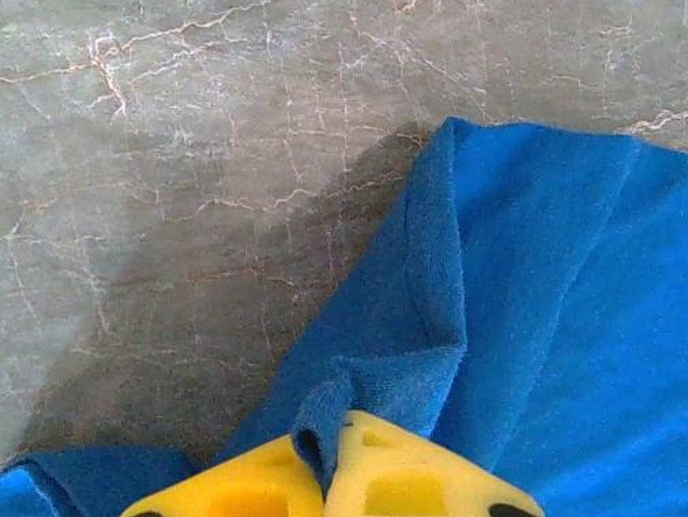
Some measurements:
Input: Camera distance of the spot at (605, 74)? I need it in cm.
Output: 19.9 cm.
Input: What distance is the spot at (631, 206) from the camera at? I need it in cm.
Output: 20.7 cm.
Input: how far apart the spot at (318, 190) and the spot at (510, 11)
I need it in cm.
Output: 9.1 cm.
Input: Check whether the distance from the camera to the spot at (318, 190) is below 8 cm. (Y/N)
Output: N.
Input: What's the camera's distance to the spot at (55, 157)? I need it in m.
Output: 0.149 m.
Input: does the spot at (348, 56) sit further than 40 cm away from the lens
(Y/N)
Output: N.
